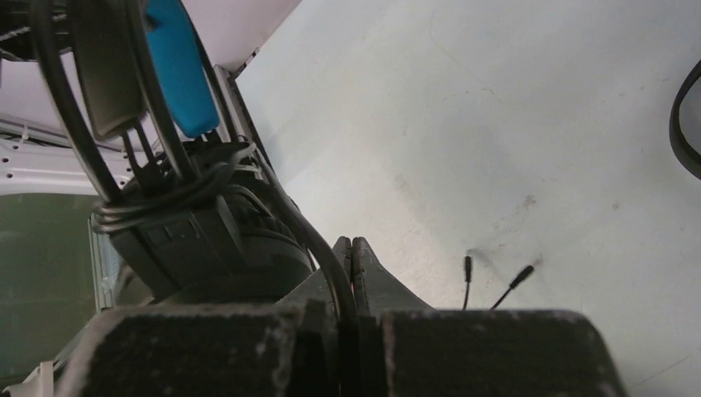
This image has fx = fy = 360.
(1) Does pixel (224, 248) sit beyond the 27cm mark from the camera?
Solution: no
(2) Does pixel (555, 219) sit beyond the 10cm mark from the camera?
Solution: yes
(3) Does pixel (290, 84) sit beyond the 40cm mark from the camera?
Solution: yes
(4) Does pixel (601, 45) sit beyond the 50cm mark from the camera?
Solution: no
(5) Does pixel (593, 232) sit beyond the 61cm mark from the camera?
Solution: no
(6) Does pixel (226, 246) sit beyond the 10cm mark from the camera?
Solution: yes
